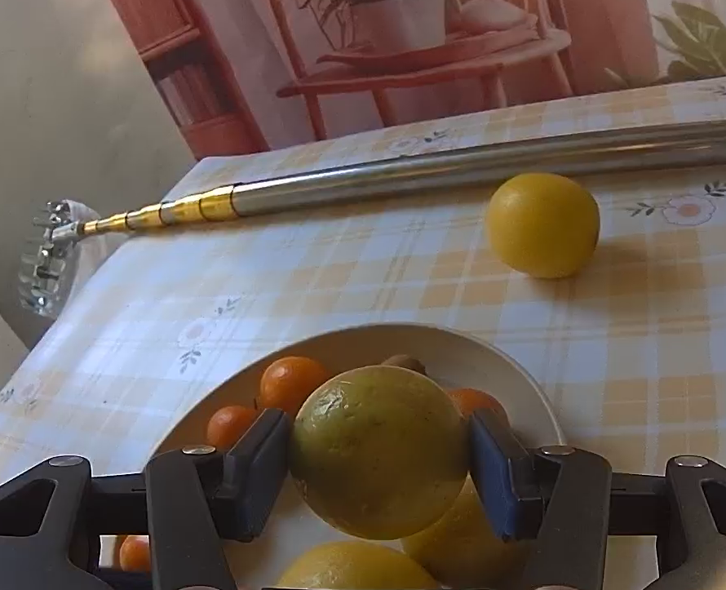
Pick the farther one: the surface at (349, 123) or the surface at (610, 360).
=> surface at (349, 123)
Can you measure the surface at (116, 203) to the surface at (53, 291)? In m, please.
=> 0.720
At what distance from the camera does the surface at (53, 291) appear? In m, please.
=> 0.688
